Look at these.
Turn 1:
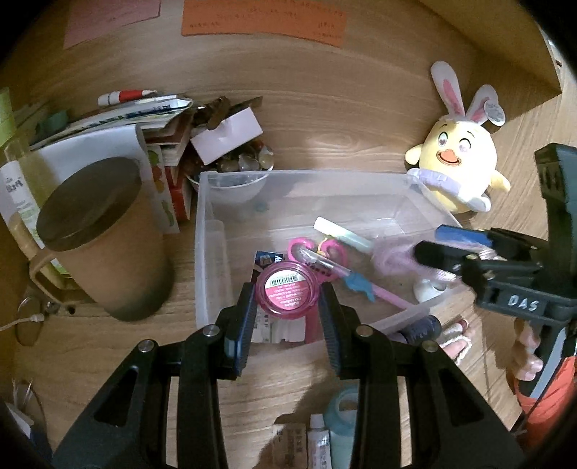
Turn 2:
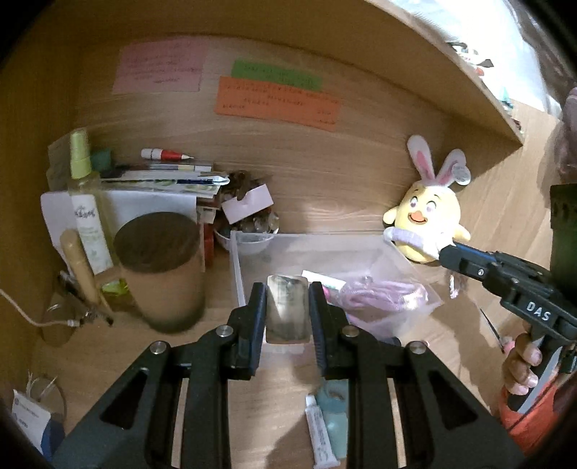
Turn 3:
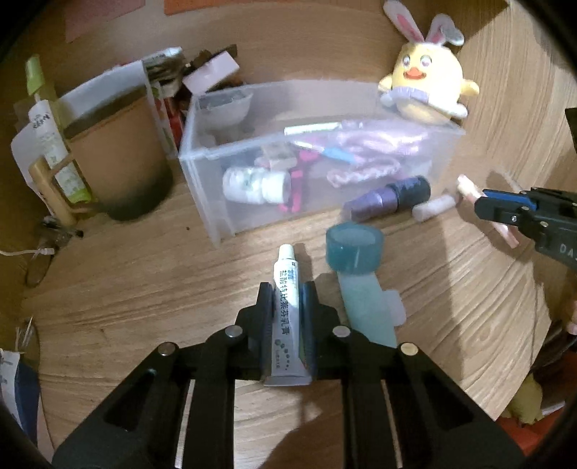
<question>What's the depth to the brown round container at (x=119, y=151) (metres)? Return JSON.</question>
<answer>{"result_m": 0.130}</answer>
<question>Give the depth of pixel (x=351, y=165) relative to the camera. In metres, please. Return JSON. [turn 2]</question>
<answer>{"result_m": 0.406}</answer>
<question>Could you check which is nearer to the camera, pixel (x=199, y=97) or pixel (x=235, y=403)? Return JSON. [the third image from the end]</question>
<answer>{"result": "pixel (x=235, y=403)"}</answer>
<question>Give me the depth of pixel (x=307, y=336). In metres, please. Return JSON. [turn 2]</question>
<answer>{"result_m": 0.106}</answer>
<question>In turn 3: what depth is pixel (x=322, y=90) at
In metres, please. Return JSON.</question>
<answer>{"result_m": 0.239}</answer>
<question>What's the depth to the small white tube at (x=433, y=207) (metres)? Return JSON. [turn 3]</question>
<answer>{"result_m": 0.167}</answer>
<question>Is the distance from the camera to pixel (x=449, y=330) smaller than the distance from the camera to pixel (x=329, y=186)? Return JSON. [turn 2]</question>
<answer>{"result": true}</answer>
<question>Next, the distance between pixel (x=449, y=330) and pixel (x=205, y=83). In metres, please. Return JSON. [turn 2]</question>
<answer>{"result_m": 0.559}</answer>
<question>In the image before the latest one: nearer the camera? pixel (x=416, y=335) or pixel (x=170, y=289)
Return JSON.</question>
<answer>{"result": "pixel (x=170, y=289)"}</answer>
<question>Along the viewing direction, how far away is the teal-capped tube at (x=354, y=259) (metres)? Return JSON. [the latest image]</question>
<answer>{"result_m": 0.123}</answer>
